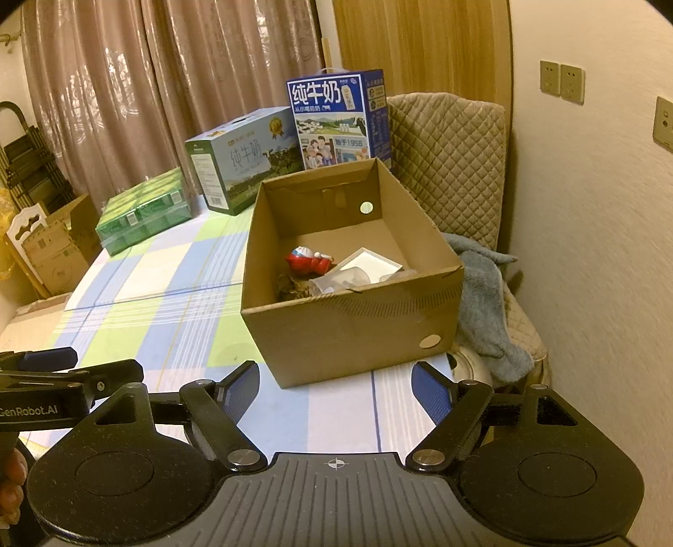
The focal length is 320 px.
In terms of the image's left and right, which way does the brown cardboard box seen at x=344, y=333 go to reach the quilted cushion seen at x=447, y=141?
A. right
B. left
A.
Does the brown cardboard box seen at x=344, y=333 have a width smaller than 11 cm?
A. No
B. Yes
A.
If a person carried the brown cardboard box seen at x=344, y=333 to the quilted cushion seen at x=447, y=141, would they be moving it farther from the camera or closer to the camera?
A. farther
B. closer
A.
